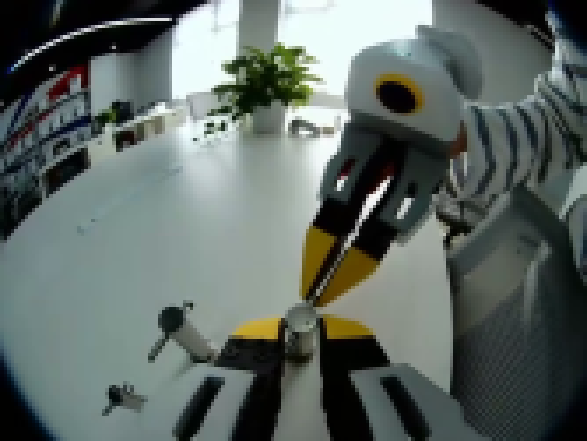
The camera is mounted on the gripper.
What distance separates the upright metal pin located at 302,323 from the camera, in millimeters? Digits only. 115
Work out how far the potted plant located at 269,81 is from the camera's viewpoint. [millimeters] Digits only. 624
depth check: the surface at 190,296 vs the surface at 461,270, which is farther surface at 461,270
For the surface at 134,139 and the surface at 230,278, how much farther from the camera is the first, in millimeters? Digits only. 2635
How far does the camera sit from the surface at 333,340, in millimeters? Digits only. 82
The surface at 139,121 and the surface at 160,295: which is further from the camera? surface at 139,121
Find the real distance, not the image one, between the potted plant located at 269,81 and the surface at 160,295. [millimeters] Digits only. 725
